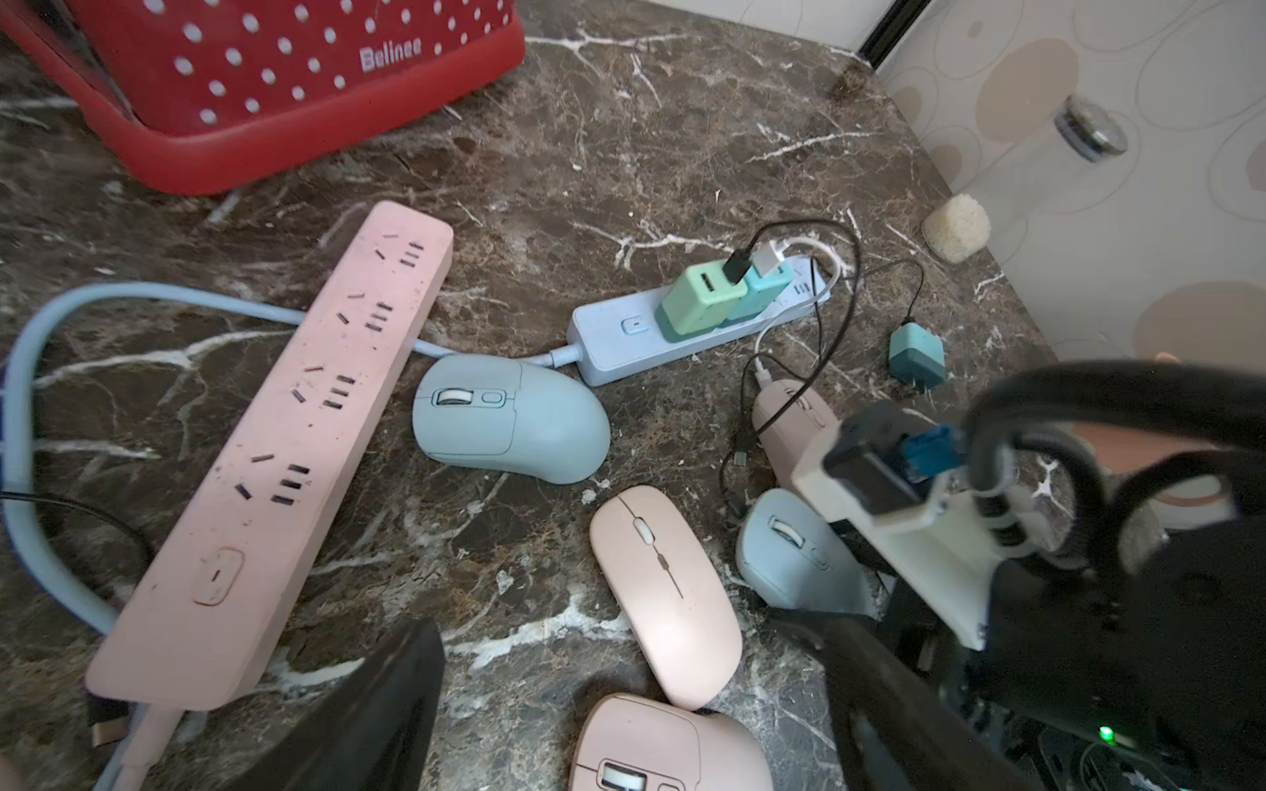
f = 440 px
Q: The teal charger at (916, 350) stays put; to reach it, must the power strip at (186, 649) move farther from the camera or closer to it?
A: Farther.
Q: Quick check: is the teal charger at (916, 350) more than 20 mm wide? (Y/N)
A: Y.
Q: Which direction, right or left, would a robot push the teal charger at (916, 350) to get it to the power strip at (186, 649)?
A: Left.
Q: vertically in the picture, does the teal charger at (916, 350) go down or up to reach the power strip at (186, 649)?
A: Down.
